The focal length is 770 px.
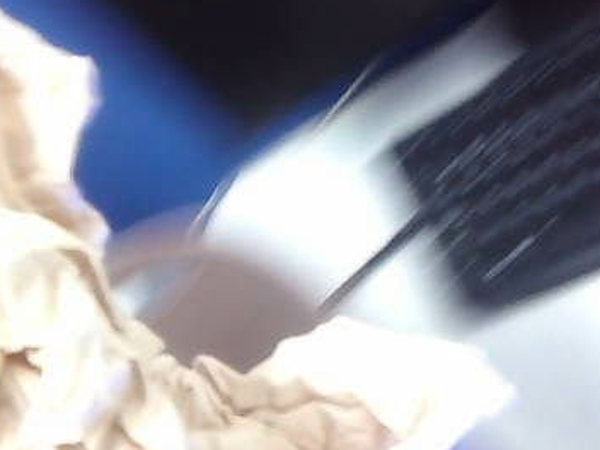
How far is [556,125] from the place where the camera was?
50.1 centimetres

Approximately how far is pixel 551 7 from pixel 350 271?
0.24 m

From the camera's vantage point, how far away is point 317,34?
43.1cm

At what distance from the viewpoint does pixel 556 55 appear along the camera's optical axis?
1.723 ft

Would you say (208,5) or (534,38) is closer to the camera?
(208,5)

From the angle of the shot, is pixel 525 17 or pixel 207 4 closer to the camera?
pixel 207 4

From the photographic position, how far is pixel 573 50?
20.47 inches

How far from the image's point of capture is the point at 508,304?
0.47 m

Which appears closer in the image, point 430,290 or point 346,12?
point 346,12

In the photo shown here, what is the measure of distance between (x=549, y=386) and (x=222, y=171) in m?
0.34

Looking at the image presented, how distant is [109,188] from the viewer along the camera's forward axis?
677mm

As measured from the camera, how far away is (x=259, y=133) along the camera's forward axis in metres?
0.48

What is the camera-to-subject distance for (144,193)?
0.69 meters

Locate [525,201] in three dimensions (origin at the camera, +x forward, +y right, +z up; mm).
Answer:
(489, 136, 14)

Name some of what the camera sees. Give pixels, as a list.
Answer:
- tan paper ball [84, 377]

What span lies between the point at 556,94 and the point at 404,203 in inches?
4.57

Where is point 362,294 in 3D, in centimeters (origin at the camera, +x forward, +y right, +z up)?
(54.6, 4.3, -4.8)
